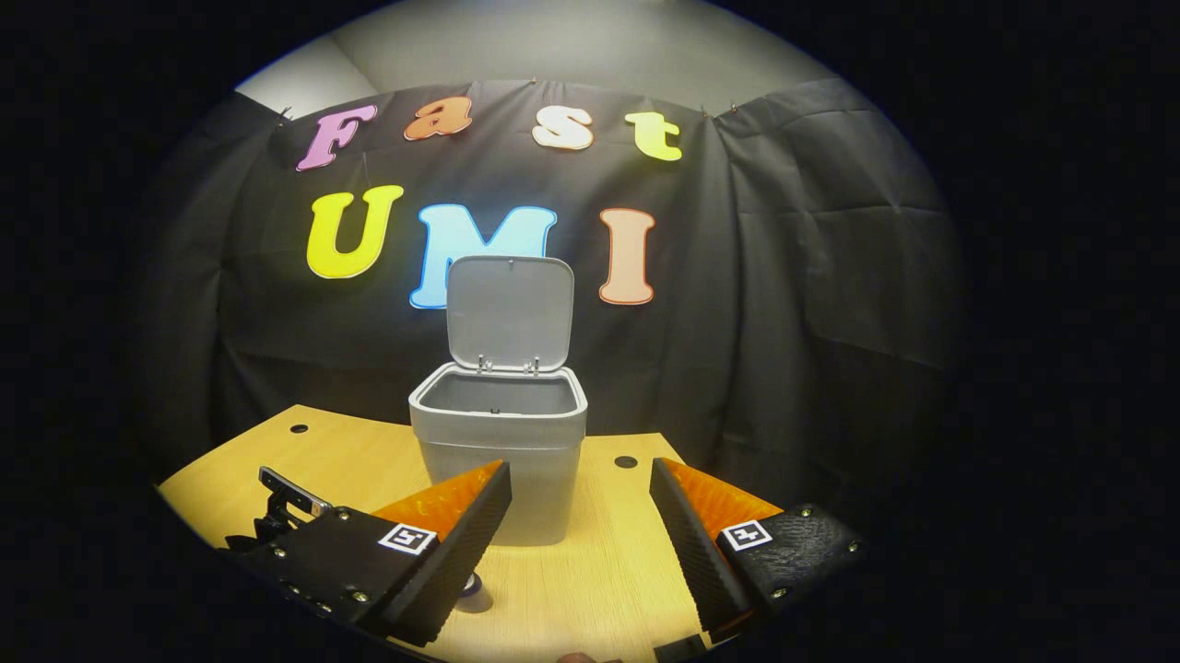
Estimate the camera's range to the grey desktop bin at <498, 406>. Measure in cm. 47.9
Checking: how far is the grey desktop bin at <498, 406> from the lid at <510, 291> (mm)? 221
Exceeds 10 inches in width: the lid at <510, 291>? nope
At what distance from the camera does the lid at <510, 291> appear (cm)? 44.2
